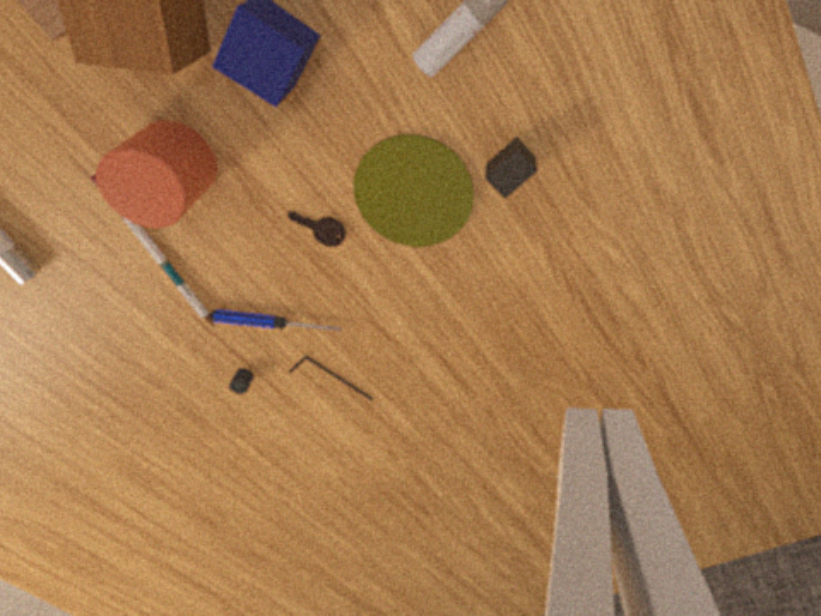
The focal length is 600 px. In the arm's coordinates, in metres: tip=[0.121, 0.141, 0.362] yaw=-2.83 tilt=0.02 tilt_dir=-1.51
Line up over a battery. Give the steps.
Battery: at (455, 33)
Going straight down, the gripper lands at: (535, 67)
Offset right in the image ≈ -0.050 m
Offset up in the image ≈ 0.024 m
Image right, in the arm's axes = (cos(yaw), sin(yaw)) = (cos(-2.83), sin(-2.83)) = (-0.952, -0.307)
Image up, in the arm's axes = (-sin(yaw), cos(yaw)) = (0.307, -0.952)
Move = offset right · image right + offset up · image up = -0.050 · (-0.952, -0.307) + 0.024 · (0.307, -0.952) = (0.055, -0.007) m
New position = tip + move = (0.121, 0.141) + (0.055, -0.007) = (0.176, 0.134) m
Distance to move = √(0.055² + (-0.007)²) = 0.055 m
Lined up already (within 0.02 m)? 0.055 ≥ 0.02, so no
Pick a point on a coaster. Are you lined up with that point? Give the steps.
Coaster: at (413, 190)
Going straight down, the gripper lands at: (535, 67)
Offset right in the image ≈ -0.085 m
Offset up in the image ≈ -0.086 m
Image right, in the arm's axes = (cos(yaw), sin(yaw)) = (cos(-2.83), sin(-2.83)) = (-0.952, -0.307)
Image up, in the arm's axes = (-sin(yaw), cos(yaw)) = (0.307, -0.952)
Move = offset right · image right + offset up · image up = -0.085 · (-0.952, -0.307) + (-0.086) · (0.307, -0.952) = (0.055, 0.108) m
New position = tip + move = (0.121, 0.141) + (0.055, 0.108) = (0.176, 0.249) m
Distance to move = √(0.055² + 0.108²) = 0.121 m
Lined up (within 0.02 m)? 0.121 ≥ 0.02, so no
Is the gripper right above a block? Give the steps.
Block: at (510, 168)
Going straight down, the gripper lands at: (535, 67)
Offset right in the image ≈ -0.015 m
Offset up in the image ≈ -0.058 m
Image right, in the arm's axes = (cos(yaw), sin(yaw)) = (cos(-2.83), sin(-2.83)) = (-0.952, -0.307)
Image up, in the arm's axes = (-sin(yaw), cos(yaw)) = (0.307, -0.952)
Move = offset right · image right + offset up · image up = -0.015 · (-0.952, -0.307) + (-0.058) · (0.307, -0.952) = (-0.004, 0.060) m
New position = tip + move = (0.121, 0.141) + (-0.004, 0.060) = (0.117, 0.201) m
Distance to move = √((-0.004)² + 0.060²) = 0.060 m
Lined up (within 0.02 m)? 0.060 ≥ 0.02, so no
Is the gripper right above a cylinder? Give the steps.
Cylinder: at (156, 173)
Going straight down, the gripper lands at: (535, 67)
Offset right in the image ≈ -0.240 m
Offset up in the image ≈ -0.053 m
Image right, in the arm's axes = (cos(yaw), sin(yaw)) = (cos(-2.83), sin(-2.83)) = (-0.952, -0.307)
Image up, in the arm's axes = (-sin(yaw), cos(yaw)) = (0.307, -0.952)
Move = offset right · image right + offset up · image up = -0.240 · (-0.952, -0.307) + (-0.053) · (0.307, -0.952) = (0.212, 0.124) m
New position = tip + move = (0.121, 0.141) + (0.212, 0.124) = (0.333, 0.265) m
Distance to move = √(0.212² + 0.124²) = 0.246 m
Lined up (within 0.02 m)? 0.246 ≥ 0.02, so no
